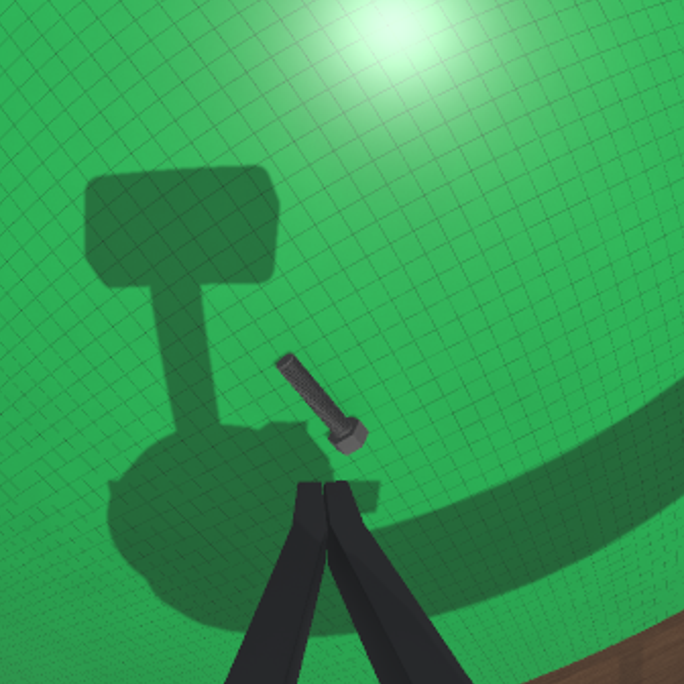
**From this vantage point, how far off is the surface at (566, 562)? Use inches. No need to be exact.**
10 inches

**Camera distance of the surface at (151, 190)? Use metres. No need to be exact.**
0.16 metres

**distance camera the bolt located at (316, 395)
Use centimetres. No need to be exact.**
18 centimetres

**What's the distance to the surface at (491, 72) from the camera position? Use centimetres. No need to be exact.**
15 centimetres

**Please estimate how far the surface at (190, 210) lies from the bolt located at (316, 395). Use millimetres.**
76 millimetres

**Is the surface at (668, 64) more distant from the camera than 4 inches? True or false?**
true

